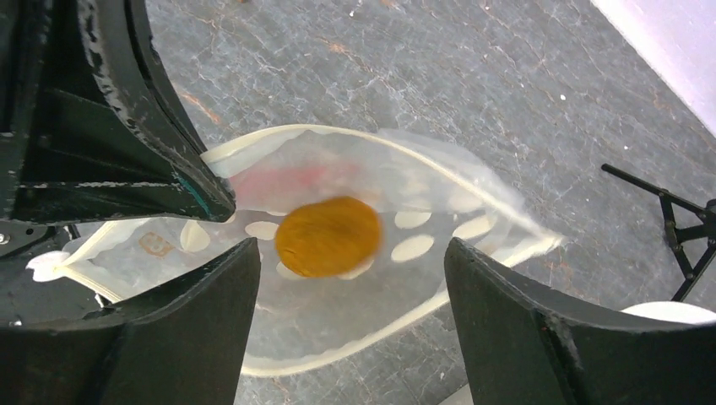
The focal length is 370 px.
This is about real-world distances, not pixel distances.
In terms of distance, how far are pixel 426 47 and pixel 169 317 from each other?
45.7cm

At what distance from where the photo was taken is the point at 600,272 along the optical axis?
1.298 ft

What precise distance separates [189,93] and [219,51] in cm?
6.2

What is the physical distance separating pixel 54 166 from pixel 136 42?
51mm

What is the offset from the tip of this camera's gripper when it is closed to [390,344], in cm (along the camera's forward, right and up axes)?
(19.9, 3.4, -11.8)

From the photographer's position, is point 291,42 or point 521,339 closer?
point 521,339

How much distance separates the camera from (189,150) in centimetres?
14.0

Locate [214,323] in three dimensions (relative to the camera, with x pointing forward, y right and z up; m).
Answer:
(0.099, -0.039, -0.033)

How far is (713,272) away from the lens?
0.412 m

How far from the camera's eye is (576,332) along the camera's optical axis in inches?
2.40

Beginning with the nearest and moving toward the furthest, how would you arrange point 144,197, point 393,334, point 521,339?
point 521,339 < point 144,197 < point 393,334

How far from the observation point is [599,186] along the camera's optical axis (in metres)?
0.427

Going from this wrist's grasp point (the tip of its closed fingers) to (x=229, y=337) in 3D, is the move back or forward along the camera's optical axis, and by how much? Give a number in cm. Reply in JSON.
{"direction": "back", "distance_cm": 3.8}

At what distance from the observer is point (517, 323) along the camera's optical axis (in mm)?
83

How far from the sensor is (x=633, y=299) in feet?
1.283

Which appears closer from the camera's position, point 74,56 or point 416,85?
point 74,56

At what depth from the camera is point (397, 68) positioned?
441 millimetres

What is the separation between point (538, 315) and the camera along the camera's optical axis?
0.074 metres

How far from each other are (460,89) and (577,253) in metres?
0.230

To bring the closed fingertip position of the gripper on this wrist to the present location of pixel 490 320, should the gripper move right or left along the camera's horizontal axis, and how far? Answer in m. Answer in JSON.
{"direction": "right", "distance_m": 0.038}

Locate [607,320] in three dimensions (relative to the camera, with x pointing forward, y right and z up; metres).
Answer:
(0.067, 0.047, -0.022)

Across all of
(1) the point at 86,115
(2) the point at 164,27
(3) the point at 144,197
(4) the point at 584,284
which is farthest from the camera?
(2) the point at 164,27

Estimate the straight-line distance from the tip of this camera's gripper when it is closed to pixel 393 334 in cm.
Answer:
23.3

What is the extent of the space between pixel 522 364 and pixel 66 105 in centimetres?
13.3

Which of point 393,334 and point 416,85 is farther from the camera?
point 416,85

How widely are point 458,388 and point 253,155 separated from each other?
30.3cm

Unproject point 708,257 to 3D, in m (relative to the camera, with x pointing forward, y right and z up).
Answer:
(0.362, 0.353, -0.054)
